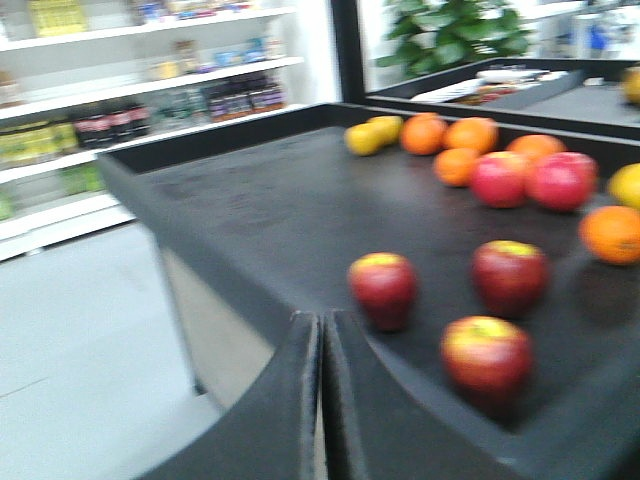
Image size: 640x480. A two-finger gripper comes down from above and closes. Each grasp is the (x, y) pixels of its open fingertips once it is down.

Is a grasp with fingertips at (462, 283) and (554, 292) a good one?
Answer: No

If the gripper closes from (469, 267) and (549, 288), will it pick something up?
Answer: Yes

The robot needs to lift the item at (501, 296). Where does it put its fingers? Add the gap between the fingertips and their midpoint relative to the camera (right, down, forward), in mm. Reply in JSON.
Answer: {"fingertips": [[464, 273], [553, 281]], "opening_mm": 90, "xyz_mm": [209, 58, 546]}

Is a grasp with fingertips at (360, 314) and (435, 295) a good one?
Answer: No

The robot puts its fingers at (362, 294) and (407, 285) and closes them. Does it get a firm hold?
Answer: No

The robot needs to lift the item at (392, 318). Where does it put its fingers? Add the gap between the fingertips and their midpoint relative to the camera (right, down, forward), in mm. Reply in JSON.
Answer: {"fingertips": [[344, 291], [426, 288]], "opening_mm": 90, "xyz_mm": [76, 73, 547]}

